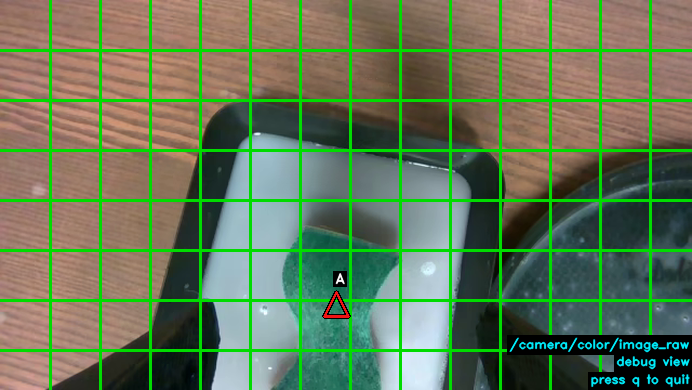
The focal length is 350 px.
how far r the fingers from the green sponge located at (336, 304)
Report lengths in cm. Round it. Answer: From the end effector fingertips to the green sponge located at (336, 304) it is 12 cm.
